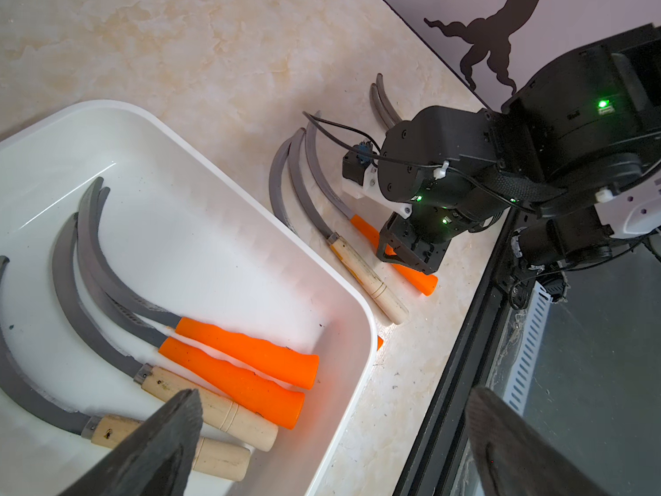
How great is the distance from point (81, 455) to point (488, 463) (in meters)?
0.304

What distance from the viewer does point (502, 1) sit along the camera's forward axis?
547 millimetres

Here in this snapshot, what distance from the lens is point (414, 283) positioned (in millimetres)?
402

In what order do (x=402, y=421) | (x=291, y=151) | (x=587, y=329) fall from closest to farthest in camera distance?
(x=402, y=421), (x=291, y=151), (x=587, y=329)

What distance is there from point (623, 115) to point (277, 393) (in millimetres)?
321

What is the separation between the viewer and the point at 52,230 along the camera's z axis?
10.97 inches

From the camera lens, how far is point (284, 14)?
18.92 inches

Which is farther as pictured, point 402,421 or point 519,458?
point 402,421

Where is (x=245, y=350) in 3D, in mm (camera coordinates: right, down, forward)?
(-84, 94, 296)

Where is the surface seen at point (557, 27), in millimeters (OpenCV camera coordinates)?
(413, -376, 527)

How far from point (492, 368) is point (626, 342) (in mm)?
341

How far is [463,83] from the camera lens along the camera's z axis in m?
0.606

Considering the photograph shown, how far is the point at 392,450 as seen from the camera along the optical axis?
34.4 centimetres

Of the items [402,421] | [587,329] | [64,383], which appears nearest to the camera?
[64,383]

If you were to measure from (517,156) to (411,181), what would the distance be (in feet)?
0.247

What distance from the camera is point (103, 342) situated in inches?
10.34

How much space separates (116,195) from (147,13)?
258 millimetres

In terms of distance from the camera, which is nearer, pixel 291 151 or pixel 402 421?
pixel 402 421

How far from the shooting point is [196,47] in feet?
1.317

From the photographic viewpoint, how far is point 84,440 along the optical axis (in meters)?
0.245

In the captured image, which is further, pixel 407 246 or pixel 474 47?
pixel 474 47

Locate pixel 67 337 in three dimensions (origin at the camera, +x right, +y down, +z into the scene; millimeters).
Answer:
(-230, 72, 261)

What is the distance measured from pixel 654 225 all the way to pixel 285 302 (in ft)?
1.390
